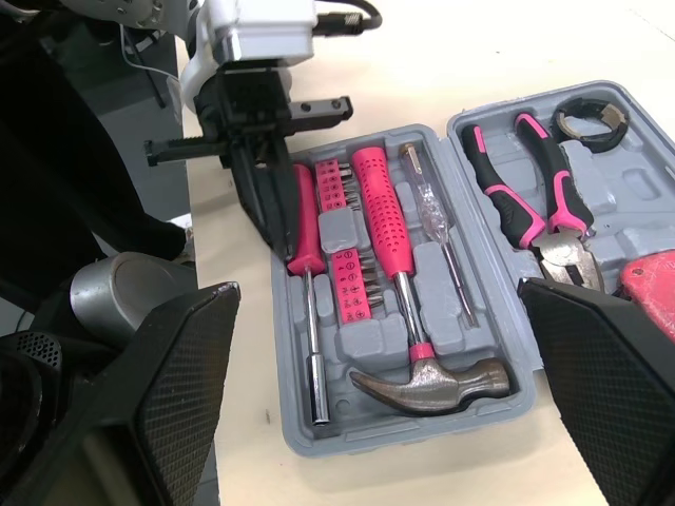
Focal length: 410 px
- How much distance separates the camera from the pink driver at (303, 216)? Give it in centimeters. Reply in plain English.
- The estimated depth of the pink driver at (303, 216) from the camera is 25.1 cm.
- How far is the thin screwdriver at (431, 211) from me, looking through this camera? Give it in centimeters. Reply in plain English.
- From the lens, the thin screwdriver at (431, 211) is about 25.0 cm away.
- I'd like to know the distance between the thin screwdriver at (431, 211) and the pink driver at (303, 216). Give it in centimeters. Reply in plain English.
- Between the thin screwdriver at (431, 211) and the pink driver at (303, 216), the distance is 7.7 cm.
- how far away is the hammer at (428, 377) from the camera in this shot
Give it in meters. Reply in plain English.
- The distance from the camera to the hammer at (428, 377) is 0.199 m.
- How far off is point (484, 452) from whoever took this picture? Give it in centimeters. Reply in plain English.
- Relative to the camera, point (484, 452) sits at a depth of 18.8 cm.
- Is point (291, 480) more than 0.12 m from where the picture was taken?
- Yes.
